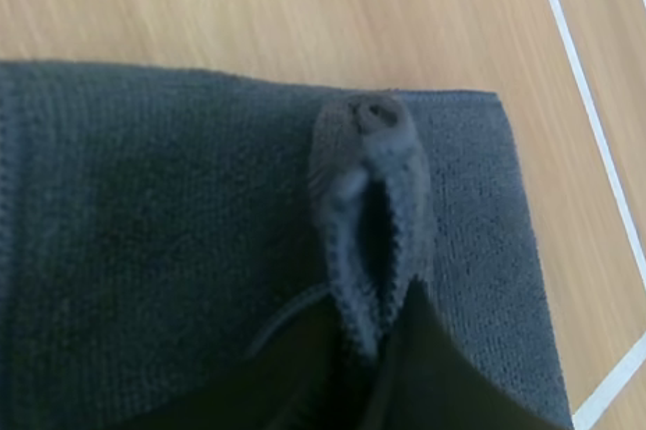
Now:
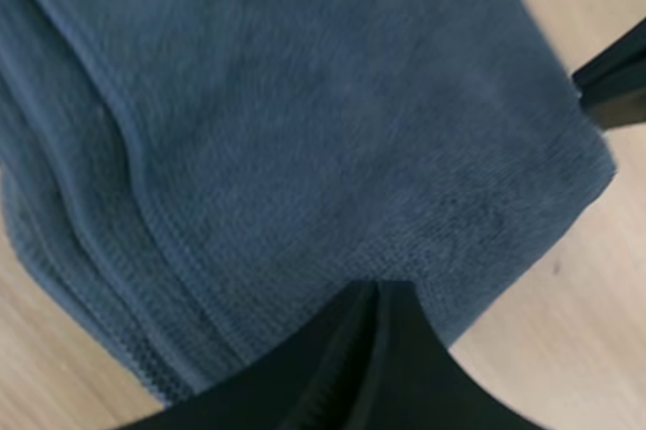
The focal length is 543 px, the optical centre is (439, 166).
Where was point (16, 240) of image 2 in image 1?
out of view
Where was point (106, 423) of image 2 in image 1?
out of view
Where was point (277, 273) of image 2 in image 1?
out of view
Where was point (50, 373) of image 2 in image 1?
out of view
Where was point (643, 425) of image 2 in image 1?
out of view
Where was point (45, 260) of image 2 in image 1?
out of view
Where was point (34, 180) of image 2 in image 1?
out of view
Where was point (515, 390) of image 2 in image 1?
out of view
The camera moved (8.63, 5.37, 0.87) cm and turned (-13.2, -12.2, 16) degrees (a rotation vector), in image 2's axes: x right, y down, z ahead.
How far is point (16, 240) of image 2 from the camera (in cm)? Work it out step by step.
Match in image 1: out of view, so can't triangulate
Estimated depth ≈ 12.6 cm
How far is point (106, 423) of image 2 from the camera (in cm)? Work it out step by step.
Match in image 1: out of view, so can't triangulate
Estimated depth ≈ 13.8 cm
